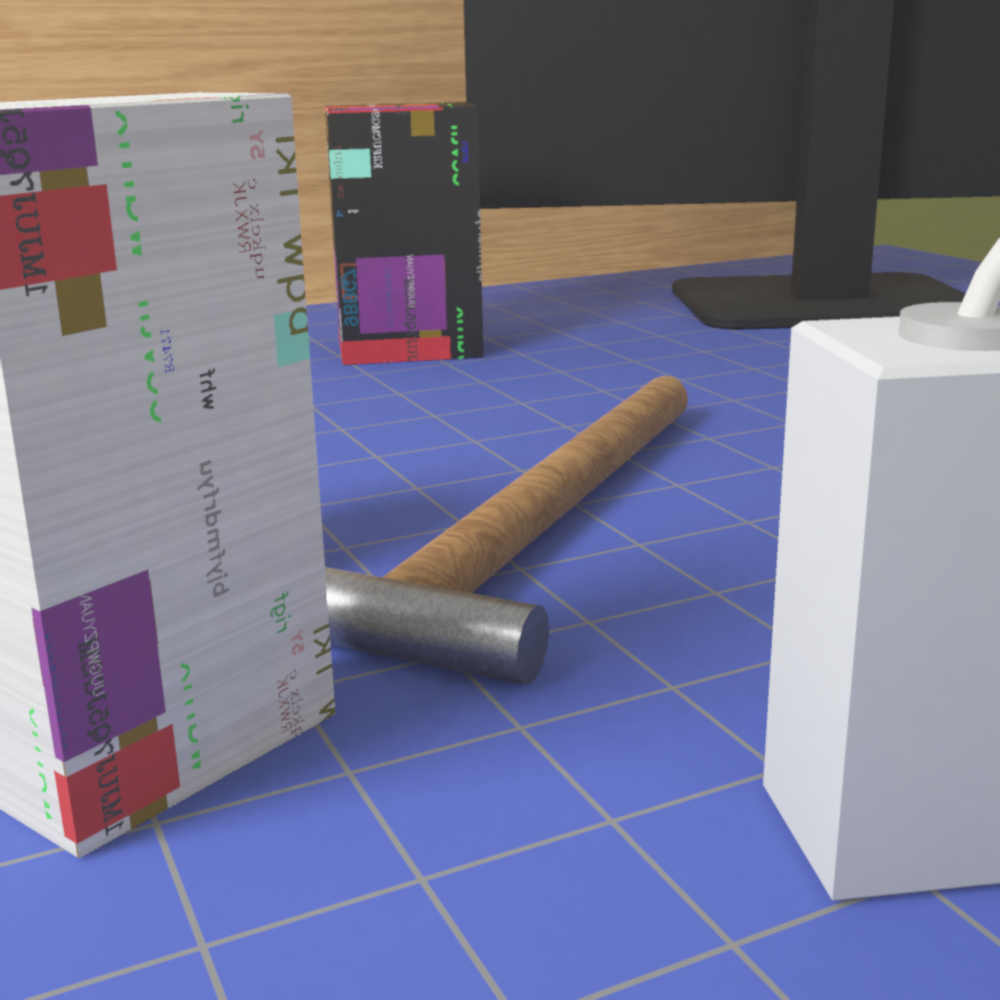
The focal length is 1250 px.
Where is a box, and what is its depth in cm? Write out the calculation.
Pixel: (406, 231)
Opposite edges: (401, 104), (410, 361)
Span in pixels = √((410 - 401)² + (361 - 104)²) = 257 px
True span ≈ 16.5 cm
Distance = focal length × true span / span in pixels = 1250 × 16.5 / 257 = 80.3 cm
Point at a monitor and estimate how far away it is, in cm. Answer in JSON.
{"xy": [745, 126], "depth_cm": 94.6}
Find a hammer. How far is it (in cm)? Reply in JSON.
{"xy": [481, 549], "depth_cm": 47.4}
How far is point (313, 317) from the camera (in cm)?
98.9
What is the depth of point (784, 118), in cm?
94.6
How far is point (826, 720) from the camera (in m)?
0.301
